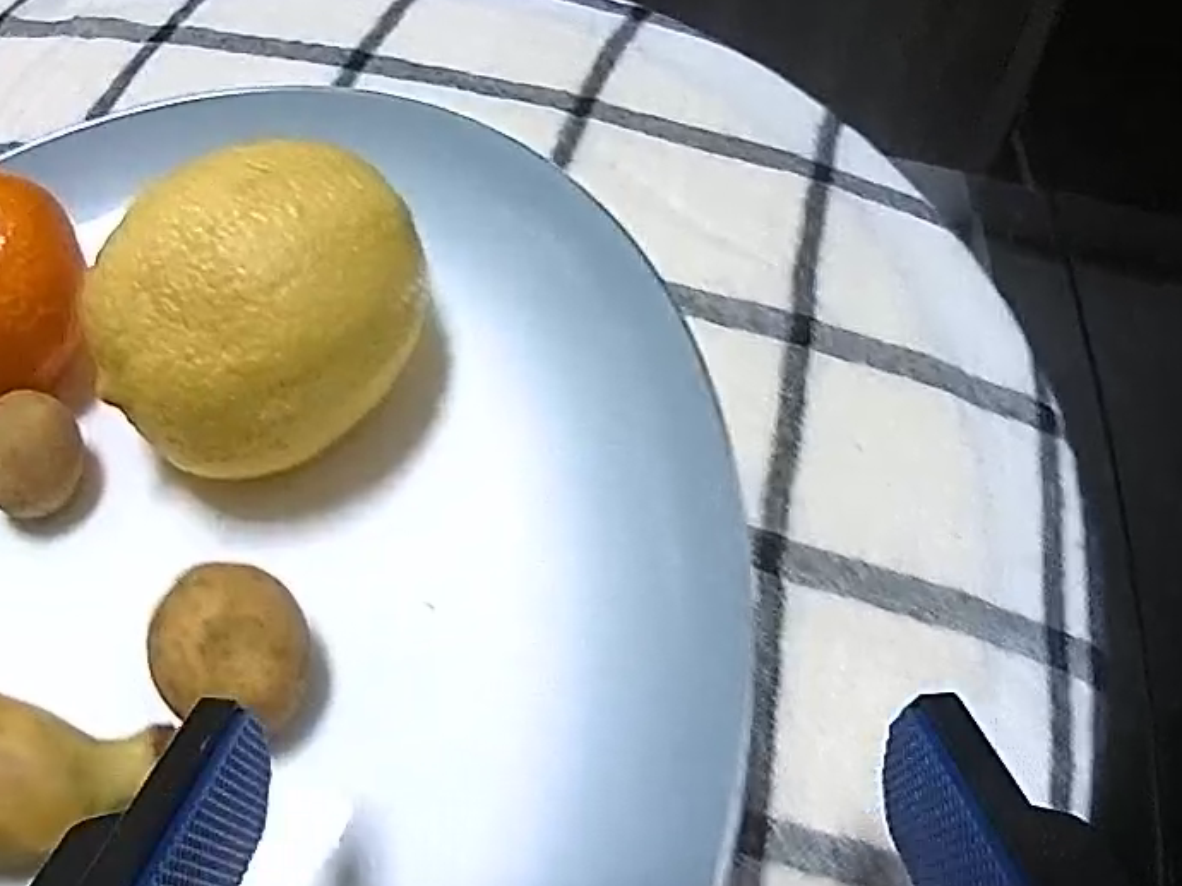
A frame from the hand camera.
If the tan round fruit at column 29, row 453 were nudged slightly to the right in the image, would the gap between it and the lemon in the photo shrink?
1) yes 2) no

1) yes

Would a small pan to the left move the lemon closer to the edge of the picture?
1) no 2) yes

1) no

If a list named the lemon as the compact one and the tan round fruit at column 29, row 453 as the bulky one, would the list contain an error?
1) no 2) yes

2) yes

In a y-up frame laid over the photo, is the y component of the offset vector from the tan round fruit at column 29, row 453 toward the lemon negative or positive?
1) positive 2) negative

1) positive

